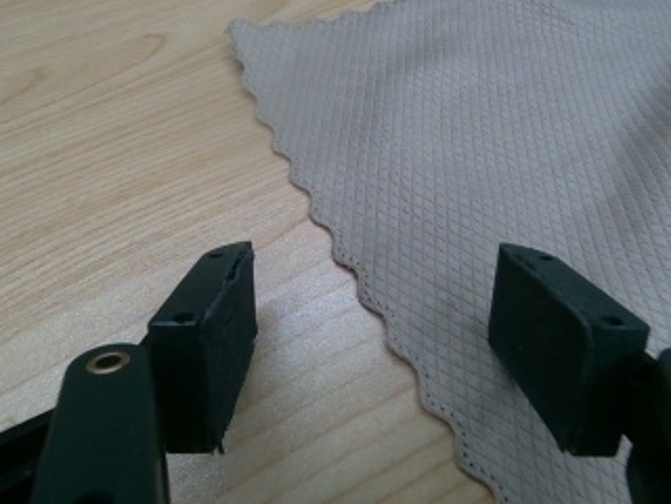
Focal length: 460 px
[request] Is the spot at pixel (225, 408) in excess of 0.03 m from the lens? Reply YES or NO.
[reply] YES
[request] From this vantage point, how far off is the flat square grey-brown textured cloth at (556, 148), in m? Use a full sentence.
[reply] In this image, the depth of the flat square grey-brown textured cloth at (556, 148) is roughly 0.138 m.
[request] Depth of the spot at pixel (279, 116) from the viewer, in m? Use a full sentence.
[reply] The range from the camera to the spot at pixel (279, 116) is 0.144 m.
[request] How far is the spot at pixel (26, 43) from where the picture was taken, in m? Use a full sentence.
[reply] Judging by eye, the spot at pixel (26, 43) is 0.162 m from the camera.
